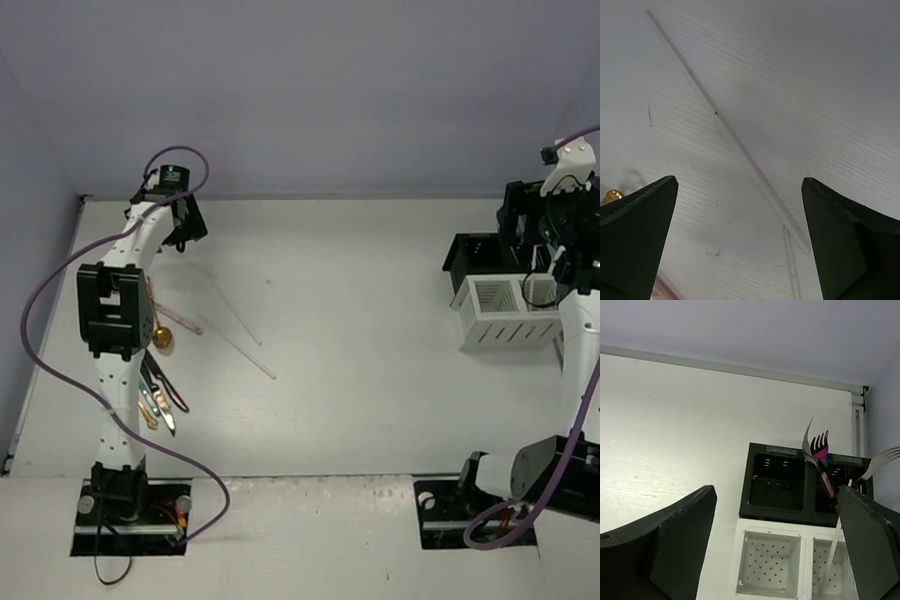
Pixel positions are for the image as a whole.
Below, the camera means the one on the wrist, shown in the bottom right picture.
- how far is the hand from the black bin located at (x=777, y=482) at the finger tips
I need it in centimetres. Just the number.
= 32
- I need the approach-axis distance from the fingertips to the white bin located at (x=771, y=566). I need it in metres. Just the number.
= 0.05
